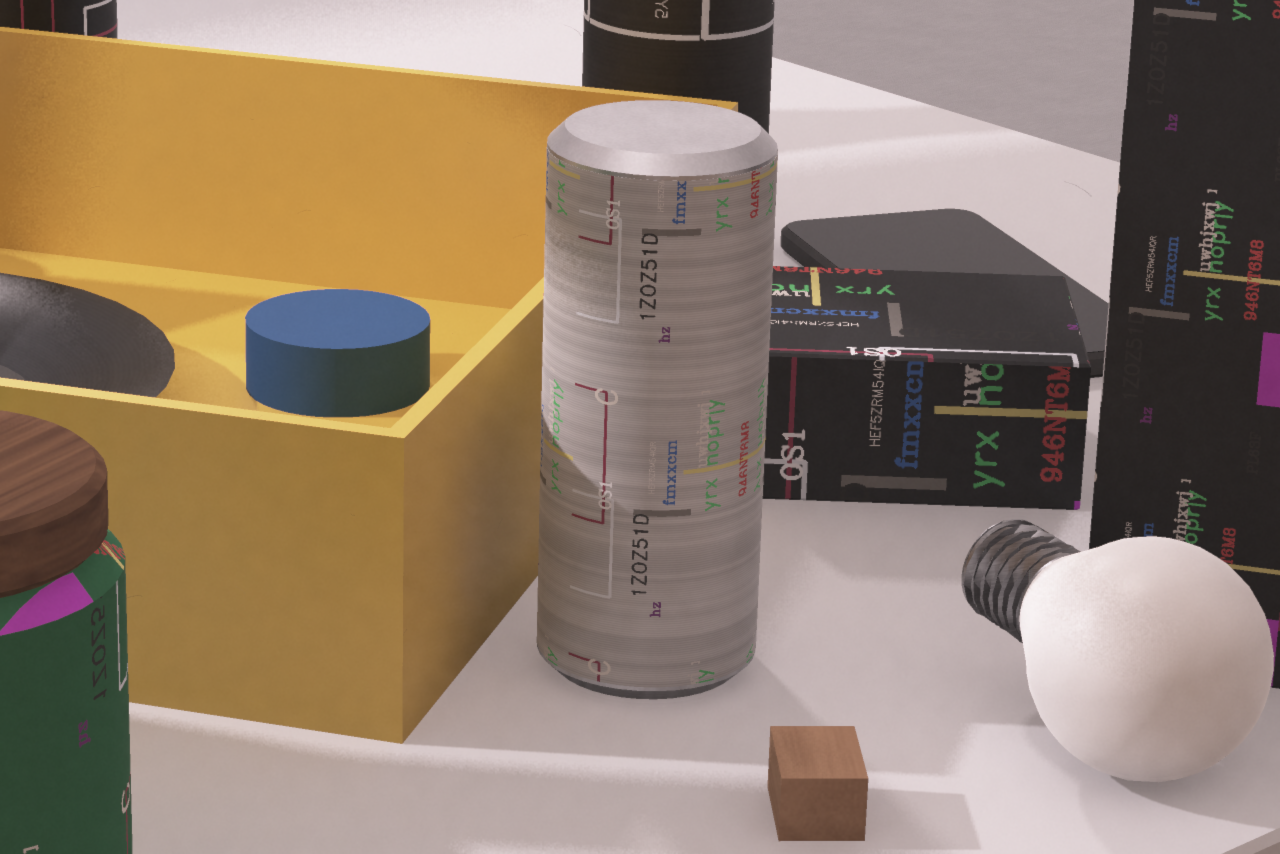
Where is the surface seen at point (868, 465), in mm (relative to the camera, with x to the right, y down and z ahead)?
(62, 10, 940)

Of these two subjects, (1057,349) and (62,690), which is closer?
(62,690)

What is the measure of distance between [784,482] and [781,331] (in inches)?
1.62

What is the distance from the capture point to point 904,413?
0.935m

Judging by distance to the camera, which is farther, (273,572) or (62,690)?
(273,572)

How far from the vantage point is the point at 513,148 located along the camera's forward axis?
1.061m

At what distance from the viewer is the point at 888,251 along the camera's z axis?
1.129m

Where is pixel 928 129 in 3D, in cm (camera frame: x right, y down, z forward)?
(10.8, -11.1, 129.7)

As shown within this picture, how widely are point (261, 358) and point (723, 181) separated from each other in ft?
0.816

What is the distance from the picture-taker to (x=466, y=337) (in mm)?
1053

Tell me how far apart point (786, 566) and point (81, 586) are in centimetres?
29.2

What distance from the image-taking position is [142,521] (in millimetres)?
796

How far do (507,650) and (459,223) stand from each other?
0.257 metres

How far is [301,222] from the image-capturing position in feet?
3.574

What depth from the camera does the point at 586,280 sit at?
0.788m

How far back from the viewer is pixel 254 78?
3.534 ft

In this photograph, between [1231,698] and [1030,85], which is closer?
[1231,698]
